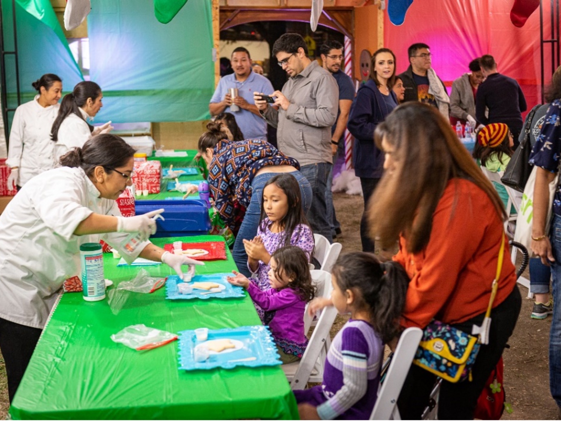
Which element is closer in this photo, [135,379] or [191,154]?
[135,379]

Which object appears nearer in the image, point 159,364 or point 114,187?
point 159,364

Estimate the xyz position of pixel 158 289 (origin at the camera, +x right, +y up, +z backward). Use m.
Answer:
(-0.47, -0.31, -2.50)

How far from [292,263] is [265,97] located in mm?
2228

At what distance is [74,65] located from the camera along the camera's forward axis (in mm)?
6736

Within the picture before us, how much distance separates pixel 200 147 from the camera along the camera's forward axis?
14.1 ft

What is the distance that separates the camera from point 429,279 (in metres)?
1.80

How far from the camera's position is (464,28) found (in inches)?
308

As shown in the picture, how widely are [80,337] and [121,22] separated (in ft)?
18.0

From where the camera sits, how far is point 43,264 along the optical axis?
2.30 meters

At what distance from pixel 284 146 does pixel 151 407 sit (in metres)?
3.15

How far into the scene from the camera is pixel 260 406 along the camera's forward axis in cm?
158

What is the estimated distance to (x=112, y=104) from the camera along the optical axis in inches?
273

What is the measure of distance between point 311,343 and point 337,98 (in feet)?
8.17

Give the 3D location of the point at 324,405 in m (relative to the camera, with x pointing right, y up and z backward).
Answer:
(0.13, -0.57, -1.89)

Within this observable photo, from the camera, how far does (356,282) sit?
1953 mm

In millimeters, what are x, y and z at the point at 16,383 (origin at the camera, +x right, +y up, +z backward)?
(-954, -625, -2325)

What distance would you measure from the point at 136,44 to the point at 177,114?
85 cm

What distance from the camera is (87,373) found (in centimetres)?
174

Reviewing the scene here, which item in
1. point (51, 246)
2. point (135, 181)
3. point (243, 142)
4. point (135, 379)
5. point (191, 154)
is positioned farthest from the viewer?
point (191, 154)

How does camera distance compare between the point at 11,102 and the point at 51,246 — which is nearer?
the point at 51,246

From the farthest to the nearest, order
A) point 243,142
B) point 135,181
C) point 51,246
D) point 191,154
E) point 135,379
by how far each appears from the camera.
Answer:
point 191,154
point 135,181
point 243,142
point 51,246
point 135,379

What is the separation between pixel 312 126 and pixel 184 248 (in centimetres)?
174
